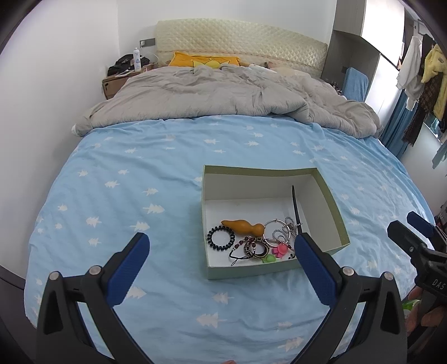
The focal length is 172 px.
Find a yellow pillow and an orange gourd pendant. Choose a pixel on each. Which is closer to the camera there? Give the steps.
Yellow pillow: at (206, 60), depth ≈ 117.4 cm
Orange gourd pendant: at (243, 225), depth ≈ 32.7 cm
Comparison: 32.7 < 117.4
Closer: orange gourd pendant
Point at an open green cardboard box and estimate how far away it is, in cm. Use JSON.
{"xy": [332, 207], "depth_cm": 27.6}
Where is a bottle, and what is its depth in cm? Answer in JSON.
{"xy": [137, 58], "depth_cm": 100.7}
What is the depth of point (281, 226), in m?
0.352
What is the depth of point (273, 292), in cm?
25.8
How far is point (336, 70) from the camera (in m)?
1.292
